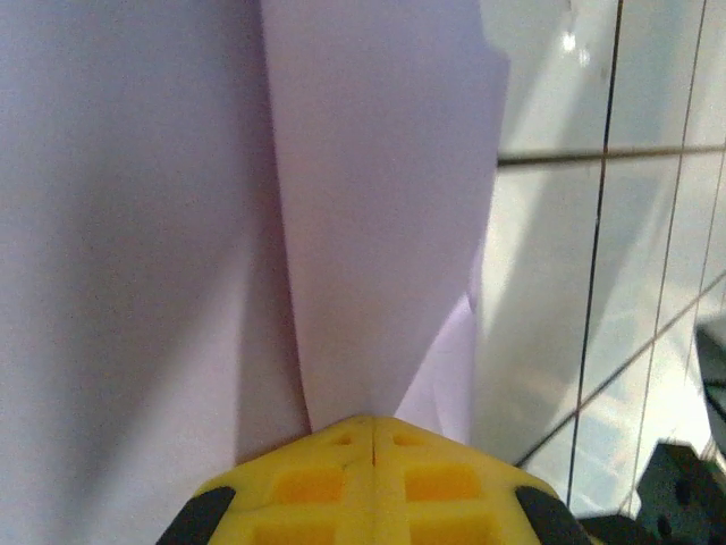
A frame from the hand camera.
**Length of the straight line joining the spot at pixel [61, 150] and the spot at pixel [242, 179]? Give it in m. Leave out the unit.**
0.023

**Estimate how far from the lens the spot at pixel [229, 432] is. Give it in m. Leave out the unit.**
0.073

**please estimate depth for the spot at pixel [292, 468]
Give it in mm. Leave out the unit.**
71

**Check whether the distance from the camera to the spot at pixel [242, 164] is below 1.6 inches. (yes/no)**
no

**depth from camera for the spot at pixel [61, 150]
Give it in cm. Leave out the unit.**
5.1

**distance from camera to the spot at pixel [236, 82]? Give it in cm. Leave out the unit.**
6.4

